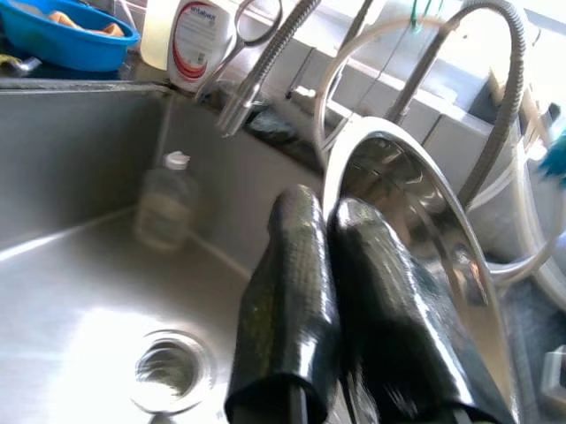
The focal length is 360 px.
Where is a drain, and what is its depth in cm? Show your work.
Pixel: (173, 367)
Opposite edges: (135, 369), (213, 377)
Apparent size = √((213 - 135)² + (377 - 369)²) = 78 px
True size ≈ 9.2 cm
Depth = focal length × true size / apparent size = 360 × 9.2 / 78 = 42.5 cm
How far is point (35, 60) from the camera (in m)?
0.42
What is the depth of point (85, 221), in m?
0.55
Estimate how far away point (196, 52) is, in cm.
51.8
